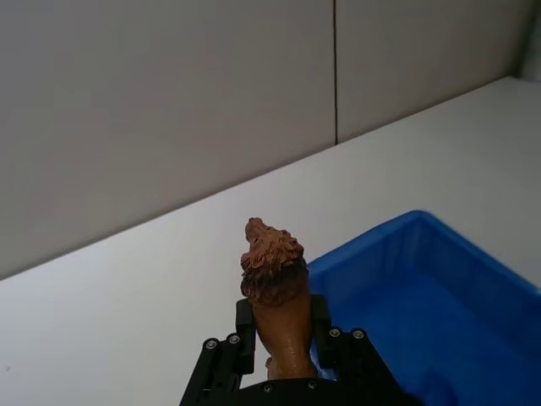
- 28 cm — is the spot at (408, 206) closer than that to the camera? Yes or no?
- No
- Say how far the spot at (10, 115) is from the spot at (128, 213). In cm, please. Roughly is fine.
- 17 cm
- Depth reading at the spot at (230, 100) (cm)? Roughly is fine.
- 44 cm.
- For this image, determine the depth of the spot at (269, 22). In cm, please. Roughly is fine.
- 41 cm from the camera.
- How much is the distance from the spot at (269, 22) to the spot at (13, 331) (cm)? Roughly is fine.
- Around 44 cm, point to point.
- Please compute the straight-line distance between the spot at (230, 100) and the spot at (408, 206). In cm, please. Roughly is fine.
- My estimate is 27 cm.
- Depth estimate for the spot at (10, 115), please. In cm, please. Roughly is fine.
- The camera is 33 cm from the spot at (10, 115).
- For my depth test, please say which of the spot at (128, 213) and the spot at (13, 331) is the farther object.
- I think the spot at (128, 213).
